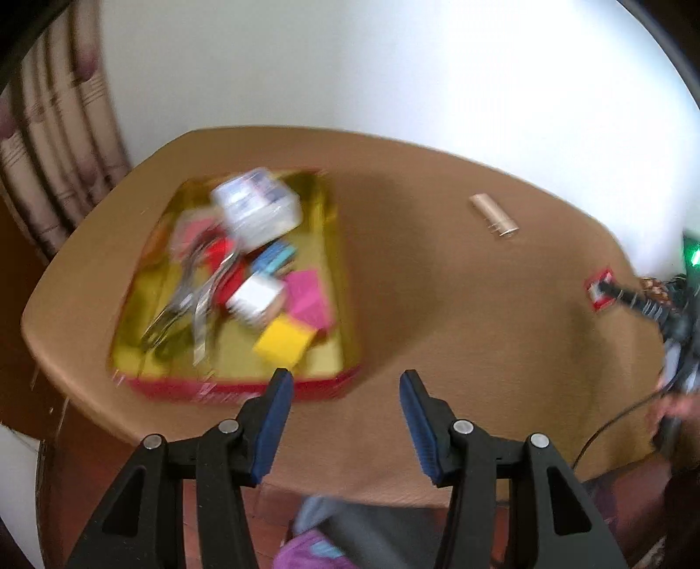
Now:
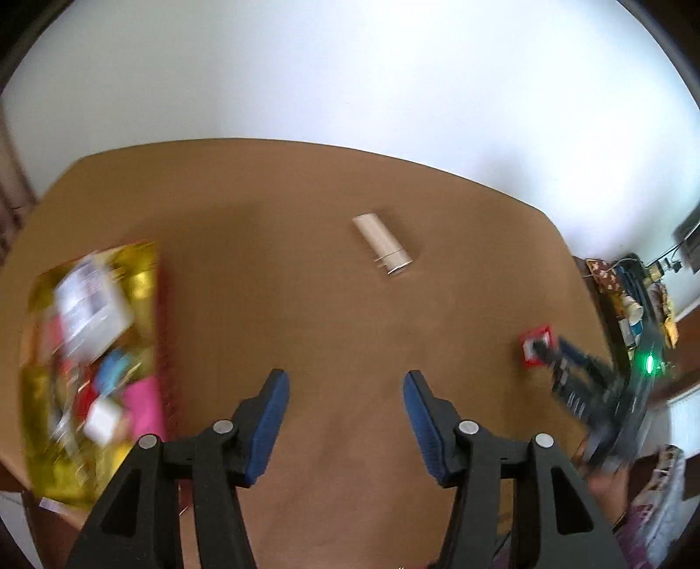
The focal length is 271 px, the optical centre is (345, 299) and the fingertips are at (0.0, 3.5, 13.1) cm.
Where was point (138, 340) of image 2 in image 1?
[308, 235]
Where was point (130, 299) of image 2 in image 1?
[303, 204]
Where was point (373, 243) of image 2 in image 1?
[487, 214]
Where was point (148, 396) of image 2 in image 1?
[318, 276]
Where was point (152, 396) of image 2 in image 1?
[323, 276]
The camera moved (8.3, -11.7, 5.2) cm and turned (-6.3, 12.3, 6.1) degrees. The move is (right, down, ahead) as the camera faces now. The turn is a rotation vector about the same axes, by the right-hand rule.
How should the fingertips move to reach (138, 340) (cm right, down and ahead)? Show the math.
Match in image 1: (308, 235)
Lens distortion: too large to triangulate
Depth by eye ≈ 18.2 cm
Right of the camera ≈ -18.0 cm
Down from the camera ≈ 3.5 cm
From the fingertips = (right, down, depth) − fingertips = (-18.0, 3.5, 18.2) − (0.0, 3.5, 13.1) = (-18.0, 0.0, 5.1) cm
If I closed now, would that point be between the fingertips? no
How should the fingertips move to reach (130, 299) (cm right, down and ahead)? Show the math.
Match in image 1: (303, 204)
Lens distortion: large, but it has little effect on this depth
With the camera's turn undone = (303, 204) rotated by (6.3, -12.3, -6.1) degrees = (224, 170)
Parallax in y = 170 − 299 = -129 px
Pixels from centre = 170 − 299 = -129 px
Depth = (focal length × move down − pixels from centre × move ahead) / parallax = (271 × (-11.7) − (-129) × 5.2) / (-129) = (-3170.7 − (-670.8)) / (-129) = -2499.9 / (-129) = 19.4 cm
Right of the camera ≈ -20.1 cm
Down from the camera ≈ 0.0 cm
From the fingertips = (right, down, depth) − fingertips = (-20.1, 0.0, 19.4) − (0.0, 3.5, 13.1) = (-20.1, -3.5, 6.3) cm
If I closed now, would that point be between the fingertips? no
